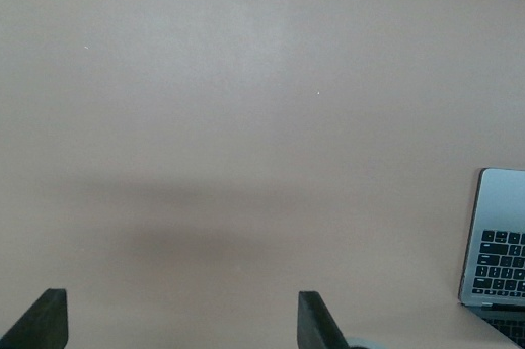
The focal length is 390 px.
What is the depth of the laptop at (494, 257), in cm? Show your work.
Actual size ≈ 22.5 cm
Edge pixels: (494, 169), (494, 326)
Apparent size = 326 − 169 = 157 px
Depth = focal length × actual size / apparent size = 390 × 22.5 / 157 = 55.9 cm
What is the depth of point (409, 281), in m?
0.59
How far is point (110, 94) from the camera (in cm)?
54.9
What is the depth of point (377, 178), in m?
0.57
